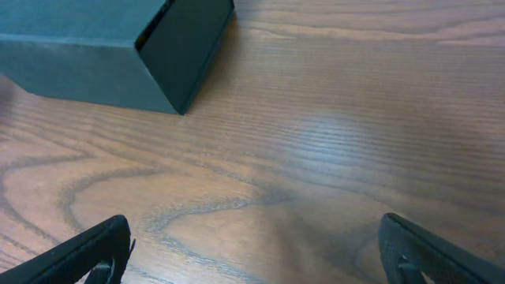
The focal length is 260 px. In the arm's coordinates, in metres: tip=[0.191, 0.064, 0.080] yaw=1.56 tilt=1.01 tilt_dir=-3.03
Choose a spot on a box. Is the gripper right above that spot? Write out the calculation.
Box: pixel (118, 52)
Spot straight below the gripper: (274, 265)
Offset right in the image: about -0.098 m
Offset up in the image: about 0.131 m
Image right, in the arm's axes = (cos(yaw), sin(yaw)) = (cos(1.56), sin(1.56)) = (0.011, 1.000)
Image up, in the arm's axes = (-sin(yaw), cos(yaw)) = (-1.000, 0.011)
Move = offset right * image right + offset up * image up = -0.098 * (0.011, 1.000) + 0.131 * (-1.000, 0.011) = (-0.132, -0.097) m
New position = tip + move = (0.191, 0.064) + (-0.132, -0.097) = (0.059, -0.033) m
Length of the move = sqrt((-0.132)^2 + (-0.097)^2) = 0.164 m
Lined up (within 0.02 m)? 0.164 >= 0.02, so no
